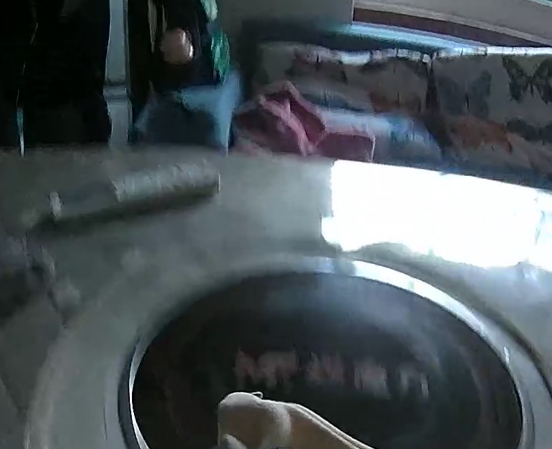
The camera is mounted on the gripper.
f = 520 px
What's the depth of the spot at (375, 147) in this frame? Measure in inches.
59.8 inches
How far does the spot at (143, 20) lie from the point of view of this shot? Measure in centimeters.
140.1 centimeters
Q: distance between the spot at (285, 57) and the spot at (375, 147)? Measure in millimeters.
454 millimeters
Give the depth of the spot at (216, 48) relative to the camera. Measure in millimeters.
1410 millimeters
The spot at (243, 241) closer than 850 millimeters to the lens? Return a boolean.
true
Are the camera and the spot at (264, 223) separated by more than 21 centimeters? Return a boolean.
true
